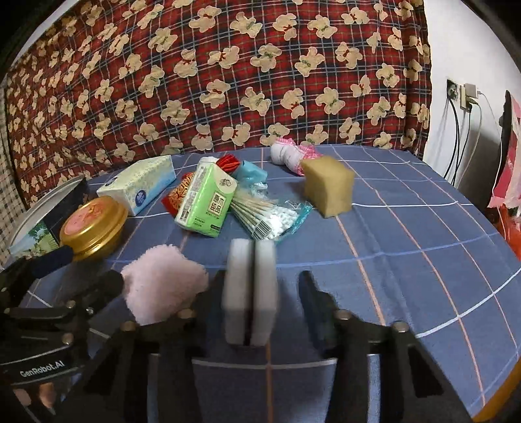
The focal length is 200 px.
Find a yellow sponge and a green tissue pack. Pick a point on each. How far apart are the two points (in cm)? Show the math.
Yellow sponge: at (330, 181), depth ≈ 20.9 cm
Green tissue pack: at (203, 209), depth ≈ 18.9 cm
Offset in the image plane ≈ 13.6 cm
Depth offset = 20.9 - 18.9 = 2.0 cm
Straight-line distance = √(offset in the image plane² + depth offset²) = √(13.6² + 2.0²) = 13.7 cm
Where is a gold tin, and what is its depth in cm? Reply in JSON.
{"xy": [93, 229], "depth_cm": 16.6}
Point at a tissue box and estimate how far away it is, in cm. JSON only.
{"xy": [143, 179], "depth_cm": 27.7}
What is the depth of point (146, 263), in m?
0.142
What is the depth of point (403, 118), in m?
0.420
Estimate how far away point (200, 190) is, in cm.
18.5
